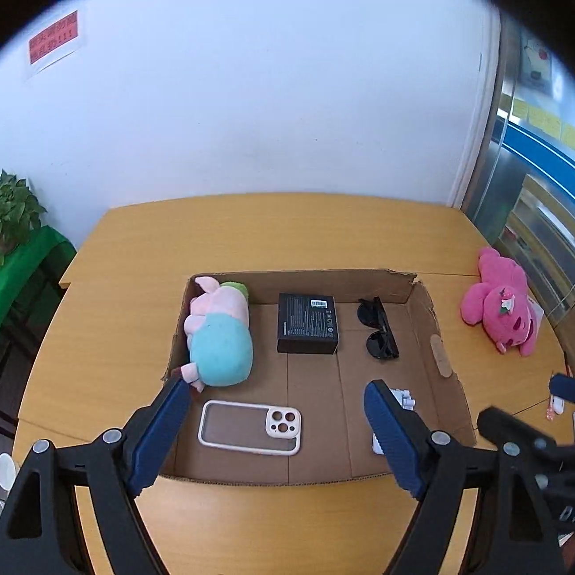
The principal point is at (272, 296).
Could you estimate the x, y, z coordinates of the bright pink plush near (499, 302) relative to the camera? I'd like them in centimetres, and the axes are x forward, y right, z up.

(43.0, 47.1, 0.7)

